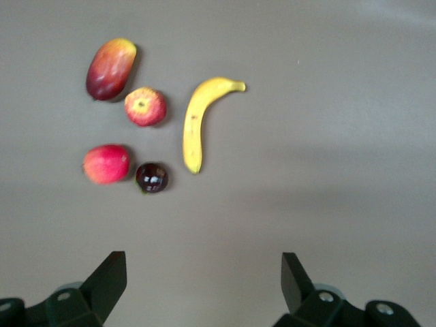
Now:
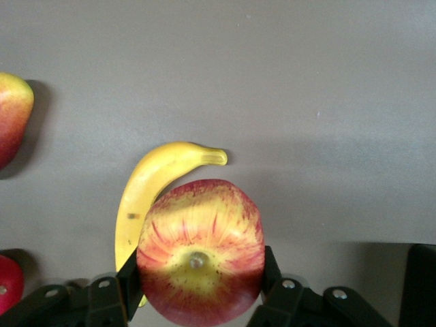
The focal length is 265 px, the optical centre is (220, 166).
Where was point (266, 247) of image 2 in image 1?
on the gripper
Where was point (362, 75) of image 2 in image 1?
[325, 37]
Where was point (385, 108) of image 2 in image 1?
[338, 57]
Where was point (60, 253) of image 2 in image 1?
[147, 146]
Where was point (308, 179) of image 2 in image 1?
[292, 100]
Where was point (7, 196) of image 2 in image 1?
[117, 112]
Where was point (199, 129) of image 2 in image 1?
[229, 71]
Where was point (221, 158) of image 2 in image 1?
[242, 86]
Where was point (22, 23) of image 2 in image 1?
[127, 10]
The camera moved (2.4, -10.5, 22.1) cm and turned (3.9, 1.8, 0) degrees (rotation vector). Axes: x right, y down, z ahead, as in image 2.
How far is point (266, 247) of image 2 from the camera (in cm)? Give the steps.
Match in image 1: it moves with the camera, so can't triangulate
Depth by eye ≈ 15.4 cm
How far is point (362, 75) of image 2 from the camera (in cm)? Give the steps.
Match in image 1: (325, 37)
Lens distortion: small
With the camera's turn undone = (325, 37) rotated by (-3.9, -1.8, 0) degrees = (313, 60)
Shift in x = 313 - 362 = -49 px
Pixels from centre = 313 - 220 = 93 px
Depth = (focal length * move right - pixels from centre * move ahead) / shift = (265 * 2.4 - 93 * 22.1) / (-49) = (636 - 2055.3) / (-49) = -1419.3 / (-49) = 29.0 cm
